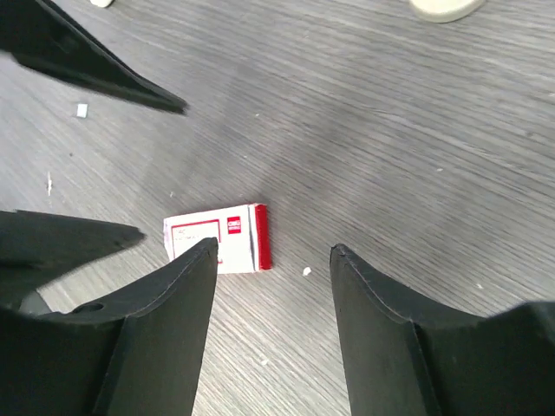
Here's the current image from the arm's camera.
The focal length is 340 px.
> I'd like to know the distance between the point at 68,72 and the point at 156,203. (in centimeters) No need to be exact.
roughly 13 cm
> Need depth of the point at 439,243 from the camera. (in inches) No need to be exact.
roughly 6 in
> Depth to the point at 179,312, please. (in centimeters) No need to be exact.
roughly 9 cm
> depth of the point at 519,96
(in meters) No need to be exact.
roughly 0.14 m
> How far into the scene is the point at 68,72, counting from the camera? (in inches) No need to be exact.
roughly 5 in
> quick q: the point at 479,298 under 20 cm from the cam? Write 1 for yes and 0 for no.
1
